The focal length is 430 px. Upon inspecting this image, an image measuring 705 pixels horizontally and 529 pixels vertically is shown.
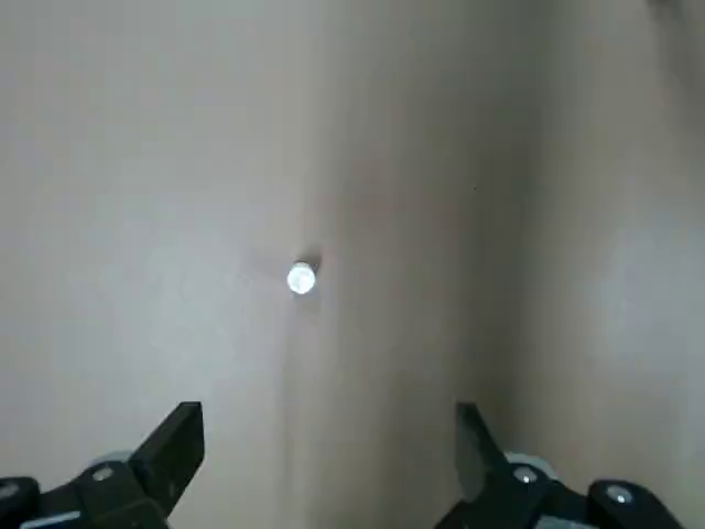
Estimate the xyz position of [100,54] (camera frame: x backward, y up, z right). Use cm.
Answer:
(-49.0, 25.0, -29.3)

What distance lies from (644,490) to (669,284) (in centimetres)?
70.4

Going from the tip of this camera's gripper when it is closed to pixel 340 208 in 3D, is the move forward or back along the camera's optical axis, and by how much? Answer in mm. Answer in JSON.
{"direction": "forward", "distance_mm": 404}

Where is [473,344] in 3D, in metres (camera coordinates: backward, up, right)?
(-0.621, -0.107, 0.173)

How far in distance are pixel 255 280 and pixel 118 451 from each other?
0.985 ft

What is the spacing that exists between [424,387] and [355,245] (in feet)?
0.765

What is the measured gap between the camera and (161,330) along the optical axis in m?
0.554

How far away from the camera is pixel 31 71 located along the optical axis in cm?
48.3

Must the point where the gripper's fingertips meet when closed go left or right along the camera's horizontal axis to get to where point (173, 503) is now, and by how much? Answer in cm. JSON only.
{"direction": "left", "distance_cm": 4.3}

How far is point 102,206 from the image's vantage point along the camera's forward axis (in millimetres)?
518

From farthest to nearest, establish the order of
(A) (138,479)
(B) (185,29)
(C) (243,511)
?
(C) (243,511)
(B) (185,29)
(A) (138,479)

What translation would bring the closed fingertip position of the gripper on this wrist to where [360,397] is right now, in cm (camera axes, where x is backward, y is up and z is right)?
(-45.5, -13.0, 1.7)

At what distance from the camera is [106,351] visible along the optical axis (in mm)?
549

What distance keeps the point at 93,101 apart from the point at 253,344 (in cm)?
35.2

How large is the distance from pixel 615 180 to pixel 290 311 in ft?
1.632

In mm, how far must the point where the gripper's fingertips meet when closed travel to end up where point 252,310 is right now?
430

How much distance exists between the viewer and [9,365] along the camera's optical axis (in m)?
0.534

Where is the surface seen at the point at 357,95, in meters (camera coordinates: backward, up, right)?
(-0.538, 0.221, 0.004)

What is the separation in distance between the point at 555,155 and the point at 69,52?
0.620 meters

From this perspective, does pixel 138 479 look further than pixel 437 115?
No

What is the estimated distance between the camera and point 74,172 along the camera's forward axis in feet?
1.664

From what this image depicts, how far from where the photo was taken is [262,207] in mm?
546

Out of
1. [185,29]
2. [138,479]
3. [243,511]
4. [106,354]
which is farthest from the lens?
[243,511]

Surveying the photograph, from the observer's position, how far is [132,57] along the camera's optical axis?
49.5 centimetres

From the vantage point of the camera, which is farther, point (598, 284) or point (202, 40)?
point (598, 284)

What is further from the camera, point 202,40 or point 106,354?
point 106,354

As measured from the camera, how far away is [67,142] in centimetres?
50.1
